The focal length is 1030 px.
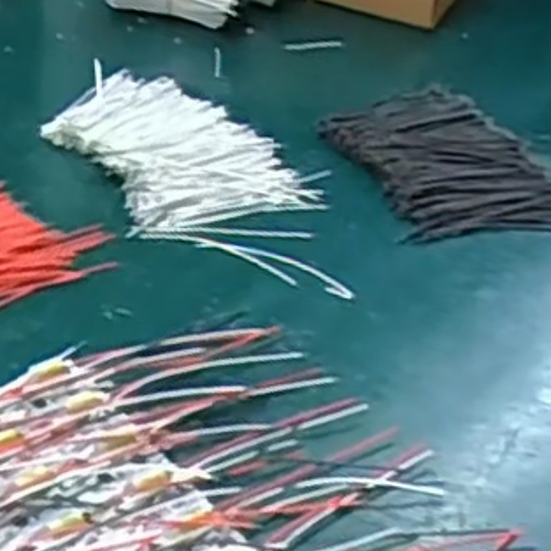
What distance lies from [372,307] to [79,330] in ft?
0.435

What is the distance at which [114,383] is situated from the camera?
412 mm

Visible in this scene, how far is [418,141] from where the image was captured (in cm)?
58.0

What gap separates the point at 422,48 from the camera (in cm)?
69.8

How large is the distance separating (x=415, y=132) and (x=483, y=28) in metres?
0.180

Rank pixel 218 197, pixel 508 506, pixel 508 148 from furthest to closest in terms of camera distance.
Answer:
pixel 508 148 > pixel 218 197 > pixel 508 506

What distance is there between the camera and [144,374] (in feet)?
1.371

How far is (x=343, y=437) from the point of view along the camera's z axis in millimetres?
406

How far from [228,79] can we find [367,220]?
0.190 meters

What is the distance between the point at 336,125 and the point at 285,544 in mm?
294

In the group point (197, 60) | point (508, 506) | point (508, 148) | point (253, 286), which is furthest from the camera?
point (197, 60)

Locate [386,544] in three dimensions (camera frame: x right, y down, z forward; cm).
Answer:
(3.6, 8.9, 36.2)

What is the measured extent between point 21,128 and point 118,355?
0.202 m

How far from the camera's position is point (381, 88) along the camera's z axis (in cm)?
64.7

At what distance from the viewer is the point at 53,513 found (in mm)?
351

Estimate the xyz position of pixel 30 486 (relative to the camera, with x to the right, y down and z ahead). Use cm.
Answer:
(-8.5, 7.3, 35.8)

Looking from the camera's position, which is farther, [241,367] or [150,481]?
[241,367]

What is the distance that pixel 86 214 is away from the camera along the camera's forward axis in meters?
0.512

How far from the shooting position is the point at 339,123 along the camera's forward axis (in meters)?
0.591

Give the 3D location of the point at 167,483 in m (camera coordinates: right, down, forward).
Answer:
(-0.038, 0.073, 0.370)

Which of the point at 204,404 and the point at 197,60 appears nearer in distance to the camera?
the point at 204,404

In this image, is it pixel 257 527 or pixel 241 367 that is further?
pixel 241 367

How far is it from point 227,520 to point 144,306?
0.126m
